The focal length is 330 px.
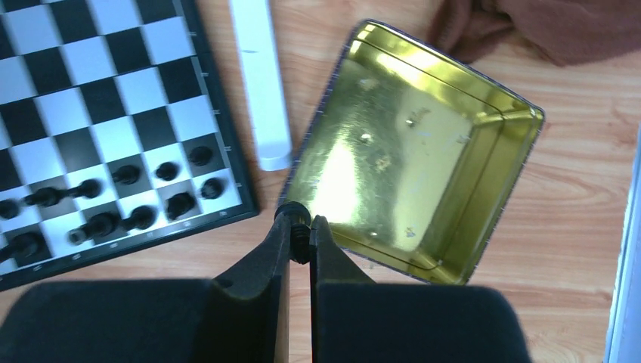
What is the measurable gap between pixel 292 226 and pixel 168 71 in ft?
0.682

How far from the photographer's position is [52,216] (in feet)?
0.870

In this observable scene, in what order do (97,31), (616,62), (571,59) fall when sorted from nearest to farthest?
(97,31) → (571,59) → (616,62)

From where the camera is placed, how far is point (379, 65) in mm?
295

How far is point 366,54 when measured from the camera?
0.958ft

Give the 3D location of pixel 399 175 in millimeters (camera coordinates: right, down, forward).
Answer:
(78, -4, 309)

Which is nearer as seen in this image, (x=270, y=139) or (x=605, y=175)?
(x=270, y=139)

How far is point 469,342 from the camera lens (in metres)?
0.030

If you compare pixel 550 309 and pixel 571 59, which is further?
pixel 550 309

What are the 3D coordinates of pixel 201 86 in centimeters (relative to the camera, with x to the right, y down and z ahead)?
(-9.6, -7.7, 26.8)

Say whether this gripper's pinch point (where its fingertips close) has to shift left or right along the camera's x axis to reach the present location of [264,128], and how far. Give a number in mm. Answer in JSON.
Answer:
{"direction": "left", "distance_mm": 39}

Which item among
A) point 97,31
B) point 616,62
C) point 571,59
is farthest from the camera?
point 616,62

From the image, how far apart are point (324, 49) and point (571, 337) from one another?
1.295 ft

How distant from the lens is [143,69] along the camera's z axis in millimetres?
262

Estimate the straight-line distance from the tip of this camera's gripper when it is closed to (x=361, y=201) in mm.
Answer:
166

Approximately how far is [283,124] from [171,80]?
0.097 m

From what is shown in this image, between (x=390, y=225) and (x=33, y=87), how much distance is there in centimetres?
32.2

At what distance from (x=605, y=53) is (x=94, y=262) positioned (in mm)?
472

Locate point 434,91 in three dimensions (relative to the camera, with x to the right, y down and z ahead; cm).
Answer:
(10.9, -8.2, 30.3)

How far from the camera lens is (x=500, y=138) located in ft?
1.004

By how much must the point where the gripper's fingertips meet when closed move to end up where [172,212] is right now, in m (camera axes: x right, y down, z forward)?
(-0.114, 0.008, 0.120)

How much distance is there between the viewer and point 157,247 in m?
0.293

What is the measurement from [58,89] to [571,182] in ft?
1.565

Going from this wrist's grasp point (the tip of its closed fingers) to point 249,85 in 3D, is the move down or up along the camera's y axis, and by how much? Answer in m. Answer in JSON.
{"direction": "up", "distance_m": 0.098}

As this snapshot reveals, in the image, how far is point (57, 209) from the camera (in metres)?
0.265

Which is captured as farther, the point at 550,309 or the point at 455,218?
the point at 550,309

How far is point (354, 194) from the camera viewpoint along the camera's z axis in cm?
30.7
